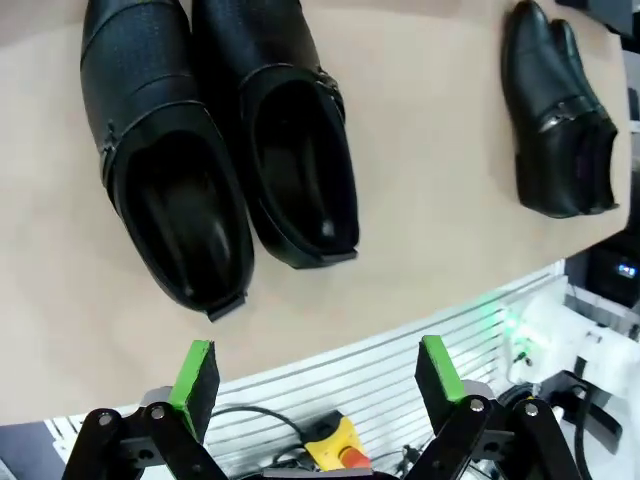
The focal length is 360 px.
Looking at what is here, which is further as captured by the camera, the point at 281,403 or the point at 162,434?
the point at 281,403

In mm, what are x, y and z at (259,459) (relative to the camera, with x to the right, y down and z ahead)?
(-96, 343, 507)

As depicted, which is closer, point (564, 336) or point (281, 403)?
point (281, 403)

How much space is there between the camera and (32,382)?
0.779 feet

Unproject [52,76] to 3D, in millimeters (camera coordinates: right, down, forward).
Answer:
(-202, -128, 199)

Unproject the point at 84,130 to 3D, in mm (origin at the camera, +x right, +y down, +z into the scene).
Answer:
(-175, -86, 221)

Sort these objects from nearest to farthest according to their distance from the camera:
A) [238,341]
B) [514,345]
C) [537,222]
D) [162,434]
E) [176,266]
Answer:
[162,434], [176,266], [238,341], [537,222], [514,345]

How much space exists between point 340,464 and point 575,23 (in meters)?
0.791

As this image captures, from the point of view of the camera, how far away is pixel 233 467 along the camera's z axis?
49.3cm

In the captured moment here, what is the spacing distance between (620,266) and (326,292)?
2351mm

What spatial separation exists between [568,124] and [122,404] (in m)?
0.530

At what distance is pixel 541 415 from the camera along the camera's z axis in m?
0.085

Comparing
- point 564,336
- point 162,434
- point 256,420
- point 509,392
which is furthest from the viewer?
point 509,392

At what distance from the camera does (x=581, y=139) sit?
0.319 m

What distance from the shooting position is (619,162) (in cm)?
51.4

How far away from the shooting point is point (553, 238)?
45.5 centimetres

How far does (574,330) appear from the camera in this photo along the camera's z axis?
0.552m

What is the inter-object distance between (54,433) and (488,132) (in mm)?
698

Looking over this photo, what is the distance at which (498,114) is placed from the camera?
364mm

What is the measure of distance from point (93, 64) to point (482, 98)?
1.214 feet

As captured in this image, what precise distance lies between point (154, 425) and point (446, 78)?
0.371m

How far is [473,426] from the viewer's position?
8.4cm

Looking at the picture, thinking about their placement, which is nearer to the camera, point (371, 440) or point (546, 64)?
point (546, 64)
